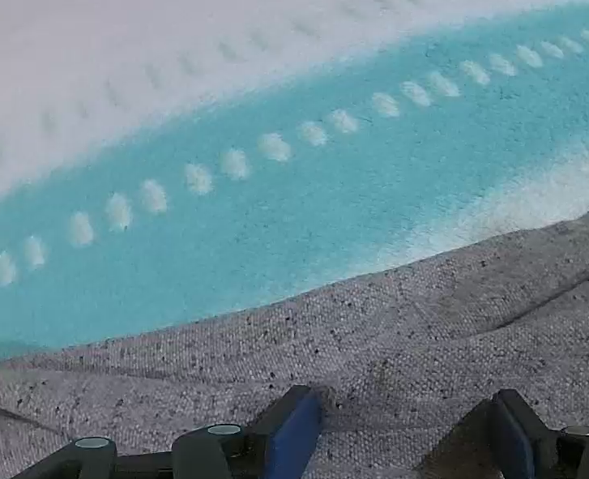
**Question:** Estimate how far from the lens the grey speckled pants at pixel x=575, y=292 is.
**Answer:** ~16.7 centimeters

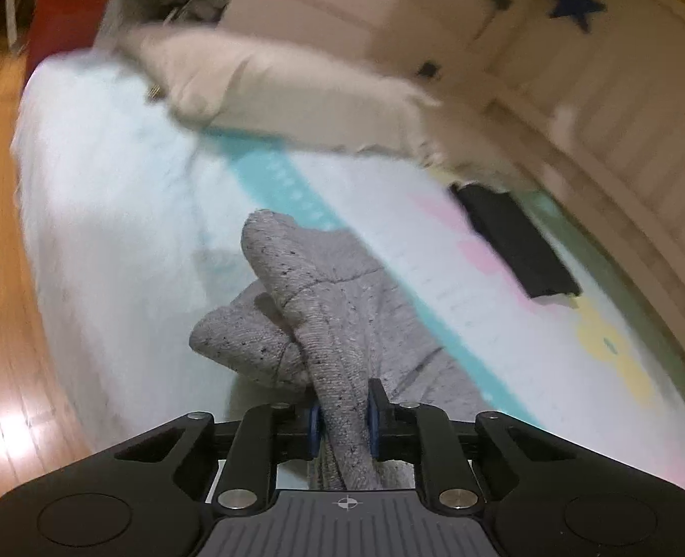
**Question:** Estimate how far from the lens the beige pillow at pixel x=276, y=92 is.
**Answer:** ~42.5 centimeters

